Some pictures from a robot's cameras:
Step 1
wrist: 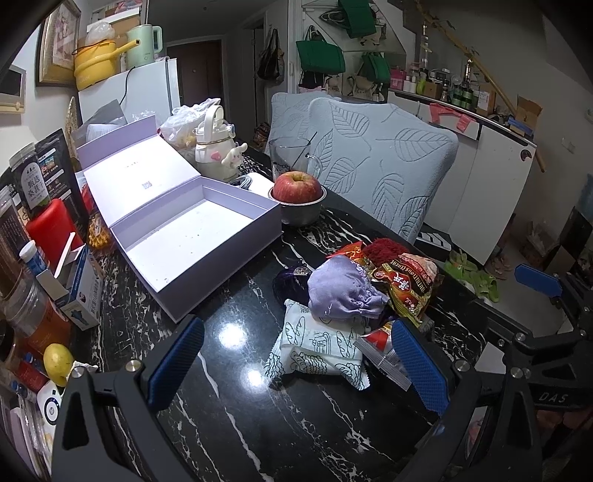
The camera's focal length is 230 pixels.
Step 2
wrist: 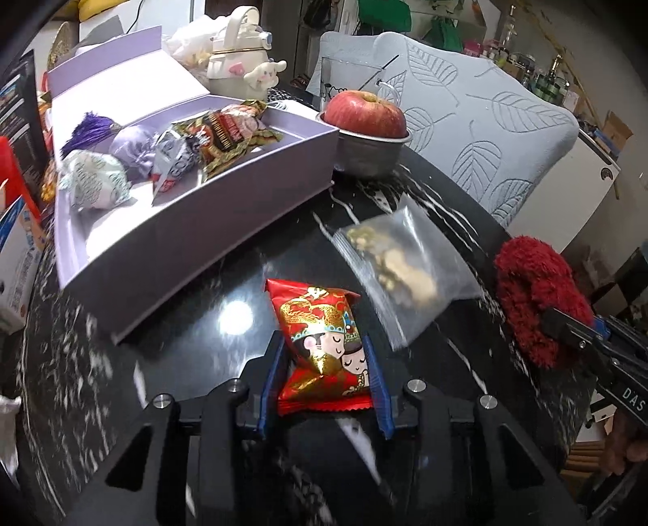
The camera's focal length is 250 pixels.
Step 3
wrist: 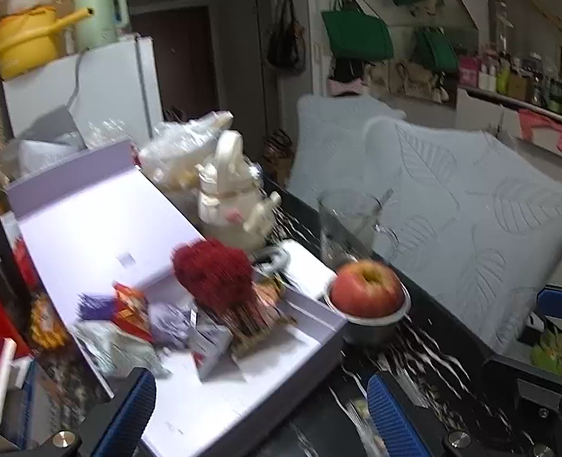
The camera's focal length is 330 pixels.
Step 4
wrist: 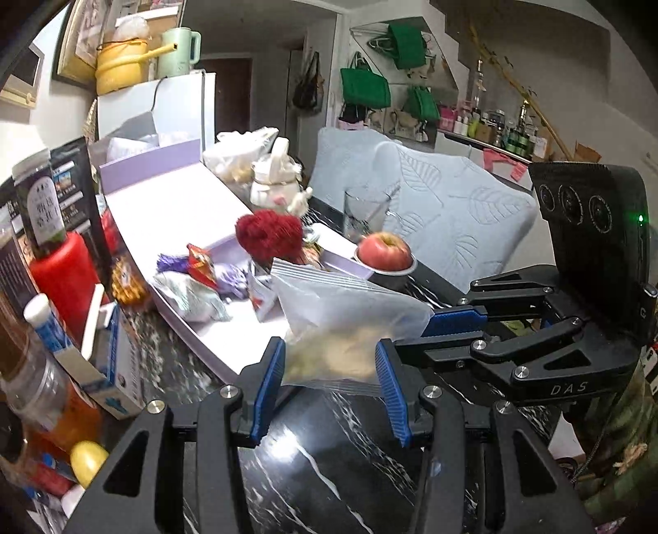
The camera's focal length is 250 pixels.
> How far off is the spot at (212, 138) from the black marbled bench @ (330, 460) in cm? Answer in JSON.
{"answer_cm": 113.4}
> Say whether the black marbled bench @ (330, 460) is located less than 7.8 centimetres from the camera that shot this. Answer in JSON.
{"answer": false}
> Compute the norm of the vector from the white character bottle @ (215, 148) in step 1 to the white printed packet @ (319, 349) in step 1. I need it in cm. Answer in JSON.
{"answer_cm": 43.5}
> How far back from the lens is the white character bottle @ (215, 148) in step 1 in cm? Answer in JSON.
{"answer_cm": 43.2}
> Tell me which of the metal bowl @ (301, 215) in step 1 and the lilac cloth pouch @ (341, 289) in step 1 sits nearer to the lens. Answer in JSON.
{"answer": "lilac cloth pouch"}
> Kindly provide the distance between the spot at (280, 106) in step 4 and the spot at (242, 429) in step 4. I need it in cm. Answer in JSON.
{"answer_cm": 347.9}
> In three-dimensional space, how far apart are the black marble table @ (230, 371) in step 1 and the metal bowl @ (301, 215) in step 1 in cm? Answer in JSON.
{"answer_cm": 25.0}
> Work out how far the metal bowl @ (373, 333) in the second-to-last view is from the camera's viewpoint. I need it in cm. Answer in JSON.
{"answer_cm": 32.8}
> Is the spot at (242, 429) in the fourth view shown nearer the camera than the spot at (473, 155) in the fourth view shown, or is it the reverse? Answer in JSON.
{"answer": "spot at (242, 429) in the fourth view shown"}
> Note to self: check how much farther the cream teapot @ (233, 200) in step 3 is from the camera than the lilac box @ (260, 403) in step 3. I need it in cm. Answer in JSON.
{"answer_cm": 21.9}
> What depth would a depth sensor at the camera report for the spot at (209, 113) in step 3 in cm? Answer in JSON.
{"answer_cm": 379.1}
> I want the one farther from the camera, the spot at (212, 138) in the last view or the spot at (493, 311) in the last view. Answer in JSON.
{"answer": "spot at (212, 138) in the last view"}
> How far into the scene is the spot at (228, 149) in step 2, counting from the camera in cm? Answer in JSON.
{"answer_cm": 19.6}
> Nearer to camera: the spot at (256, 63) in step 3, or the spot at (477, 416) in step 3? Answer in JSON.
{"answer": "spot at (477, 416) in step 3"}
